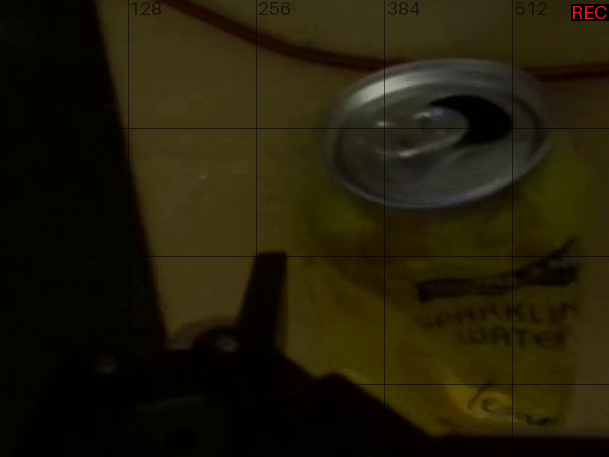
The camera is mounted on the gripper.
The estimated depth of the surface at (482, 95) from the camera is 15.3 centimetres.
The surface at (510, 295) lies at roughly 16.1 centimetres from the camera.
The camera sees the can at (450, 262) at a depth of 15.9 centimetres.
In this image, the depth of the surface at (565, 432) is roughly 29.2 centimetres.
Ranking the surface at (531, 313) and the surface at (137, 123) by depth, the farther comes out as the surface at (137, 123).
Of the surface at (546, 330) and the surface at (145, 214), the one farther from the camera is the surface at (145, 214).
